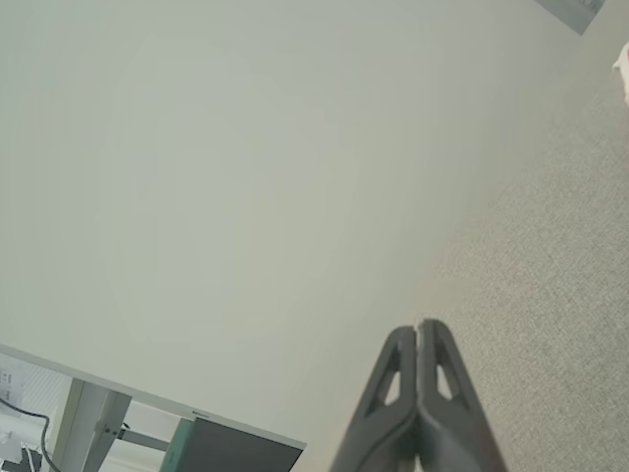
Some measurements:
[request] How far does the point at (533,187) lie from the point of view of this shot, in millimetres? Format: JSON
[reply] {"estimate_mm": 337}
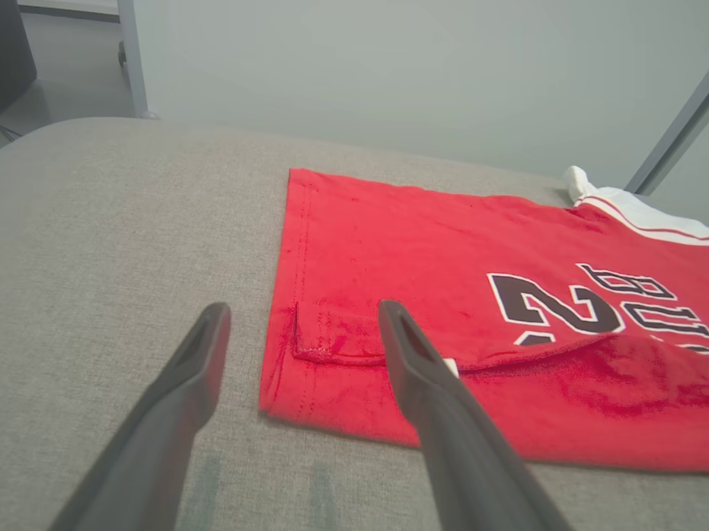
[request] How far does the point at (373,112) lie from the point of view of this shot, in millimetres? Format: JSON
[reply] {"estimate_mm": 709}
